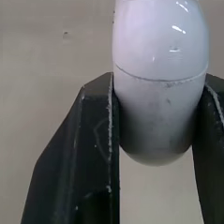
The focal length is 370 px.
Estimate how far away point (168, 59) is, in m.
0.071
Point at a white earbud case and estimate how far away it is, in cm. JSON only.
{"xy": [159, 62], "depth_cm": 7.1}
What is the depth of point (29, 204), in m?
0.061
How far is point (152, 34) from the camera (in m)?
0.071
